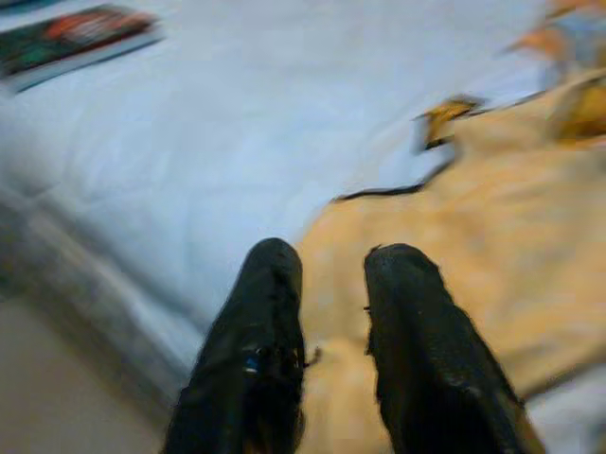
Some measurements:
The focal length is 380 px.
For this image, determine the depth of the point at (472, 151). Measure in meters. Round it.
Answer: About 0.26 m from the camera.
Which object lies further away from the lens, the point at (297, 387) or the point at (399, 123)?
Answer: That's the point at (399, 123).
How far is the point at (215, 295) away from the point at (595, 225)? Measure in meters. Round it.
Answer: It comes to 0.24 m.
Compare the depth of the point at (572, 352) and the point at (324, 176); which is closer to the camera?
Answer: The closer one is the point at (572, 352).
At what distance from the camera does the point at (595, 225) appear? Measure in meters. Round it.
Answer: Estimated at 0.23 m.
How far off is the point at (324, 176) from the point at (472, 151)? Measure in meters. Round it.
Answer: It comes to 0.11 m.
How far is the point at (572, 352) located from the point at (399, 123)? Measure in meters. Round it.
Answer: approx 0.24 m
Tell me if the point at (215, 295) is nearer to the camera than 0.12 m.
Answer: nope
